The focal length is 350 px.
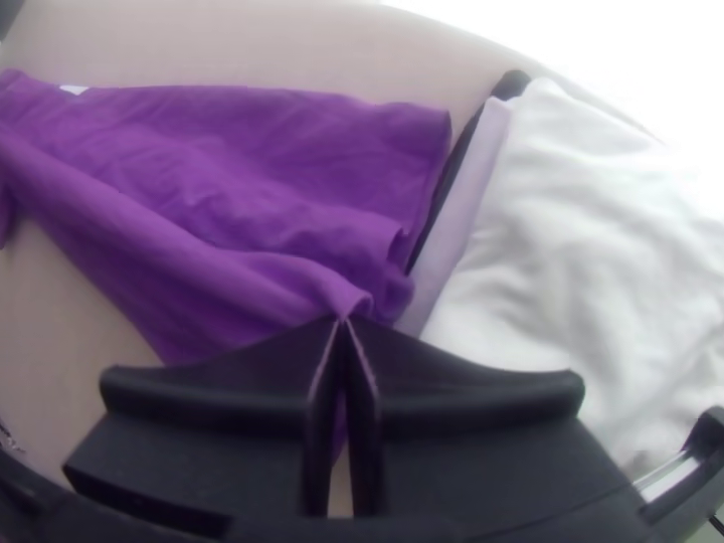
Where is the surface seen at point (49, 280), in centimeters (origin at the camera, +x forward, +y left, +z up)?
(25.5, 32.9, -2.2)

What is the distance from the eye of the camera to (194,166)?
186 mm

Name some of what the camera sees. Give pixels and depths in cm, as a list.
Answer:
- white cloth [586,242]: 9.3 cm

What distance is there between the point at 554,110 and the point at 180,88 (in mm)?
239

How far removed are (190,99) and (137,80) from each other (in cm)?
10.1

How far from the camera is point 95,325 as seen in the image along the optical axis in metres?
0.249

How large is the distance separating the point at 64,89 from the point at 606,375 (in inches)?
18.97

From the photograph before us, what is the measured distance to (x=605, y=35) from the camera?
18.1cm

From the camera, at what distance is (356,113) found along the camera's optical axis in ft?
0.582

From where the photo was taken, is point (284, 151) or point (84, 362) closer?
point (284, 151)

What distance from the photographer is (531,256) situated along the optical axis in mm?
102

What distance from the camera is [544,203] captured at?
0.104m

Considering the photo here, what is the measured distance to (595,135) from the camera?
0.101 metres

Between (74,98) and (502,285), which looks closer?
(502,285)

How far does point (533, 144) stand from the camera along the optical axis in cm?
11.0

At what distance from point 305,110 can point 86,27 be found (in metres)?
0.359

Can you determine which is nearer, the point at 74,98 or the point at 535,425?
the point at 535,425

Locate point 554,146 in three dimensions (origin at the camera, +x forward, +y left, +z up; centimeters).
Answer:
(10.6, -7.1, 4.4)
